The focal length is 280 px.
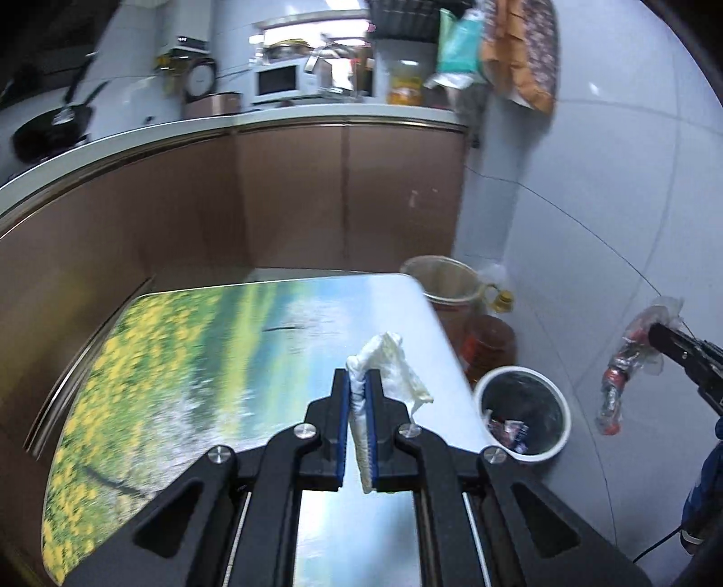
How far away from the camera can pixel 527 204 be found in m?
0.712

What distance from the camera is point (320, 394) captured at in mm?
307

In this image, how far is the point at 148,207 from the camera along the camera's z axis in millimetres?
540

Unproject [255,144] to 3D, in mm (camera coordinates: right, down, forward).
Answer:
(-404, -628, 911)

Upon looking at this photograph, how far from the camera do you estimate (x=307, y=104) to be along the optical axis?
3.943 ft

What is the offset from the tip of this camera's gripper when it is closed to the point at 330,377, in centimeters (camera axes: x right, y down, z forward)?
(-3.2, 5.4, 19.6)

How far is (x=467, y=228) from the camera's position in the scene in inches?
37.09

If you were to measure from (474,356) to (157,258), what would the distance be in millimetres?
936

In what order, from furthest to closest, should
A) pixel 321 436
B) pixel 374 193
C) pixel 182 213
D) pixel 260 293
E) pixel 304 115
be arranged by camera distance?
pixel 374 193
pixel 304 115
pixel 182 213
pixel 260 293
pixel 321 436

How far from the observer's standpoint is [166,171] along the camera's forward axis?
57.4 centimetres

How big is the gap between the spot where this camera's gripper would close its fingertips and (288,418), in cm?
18.9

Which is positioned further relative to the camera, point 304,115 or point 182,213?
point 304,115

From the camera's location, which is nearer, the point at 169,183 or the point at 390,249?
the point at 169,183

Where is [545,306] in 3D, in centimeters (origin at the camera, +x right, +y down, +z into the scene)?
(50.8, 0.6, 62.7)

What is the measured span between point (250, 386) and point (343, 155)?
2.966 feet

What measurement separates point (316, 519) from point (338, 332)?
9.85 inches

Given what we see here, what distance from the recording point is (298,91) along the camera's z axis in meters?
1.154

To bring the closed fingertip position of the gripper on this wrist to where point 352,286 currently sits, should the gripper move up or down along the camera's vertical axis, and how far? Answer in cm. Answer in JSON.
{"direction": "up", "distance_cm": 6.4}

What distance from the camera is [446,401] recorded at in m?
0.296

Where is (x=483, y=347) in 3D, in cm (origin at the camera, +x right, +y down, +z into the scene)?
(34.9, 12.0, 71.0)

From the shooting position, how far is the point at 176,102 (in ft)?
3.199

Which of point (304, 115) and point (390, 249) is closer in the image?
point (304, 115)

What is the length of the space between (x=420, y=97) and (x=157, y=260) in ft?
4.541

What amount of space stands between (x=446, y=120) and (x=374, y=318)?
2.728 feet

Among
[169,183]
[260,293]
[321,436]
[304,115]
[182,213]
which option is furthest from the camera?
[304,115]

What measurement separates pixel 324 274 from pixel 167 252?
72.0 centimetres

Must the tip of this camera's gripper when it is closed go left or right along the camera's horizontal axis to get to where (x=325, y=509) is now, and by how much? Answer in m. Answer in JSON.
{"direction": "left", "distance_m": 0.029}
